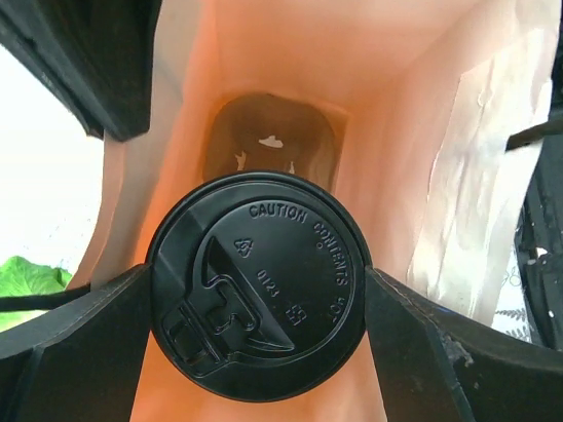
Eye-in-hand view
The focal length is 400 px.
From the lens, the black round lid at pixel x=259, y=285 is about 143 millimetres away.
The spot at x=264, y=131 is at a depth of 305 millimetres.
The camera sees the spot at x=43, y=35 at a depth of 79 millimetres.
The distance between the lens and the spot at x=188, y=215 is 141 millimetres.
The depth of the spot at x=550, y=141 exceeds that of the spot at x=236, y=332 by 210 millimetres.
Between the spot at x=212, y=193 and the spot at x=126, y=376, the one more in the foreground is the spot at x=126, y=376.
